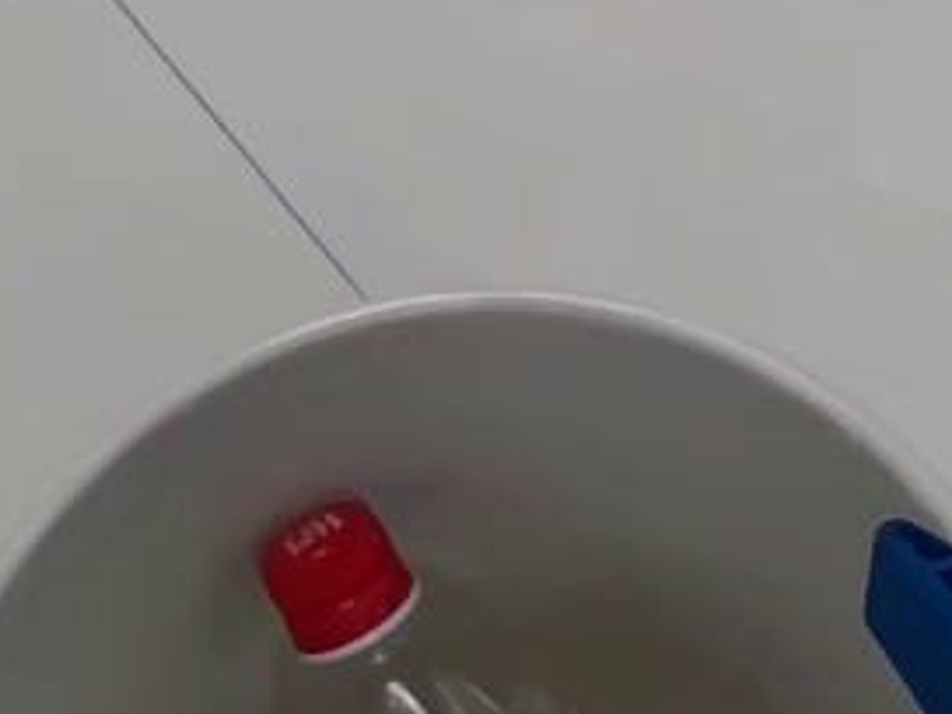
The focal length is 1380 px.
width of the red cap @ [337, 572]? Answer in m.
The red cap @ [337, 572] is approximately 0.030 m in width.

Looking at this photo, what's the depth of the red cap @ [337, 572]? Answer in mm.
From the lens, the red cap @ [337, 572] is about 315 mm away.

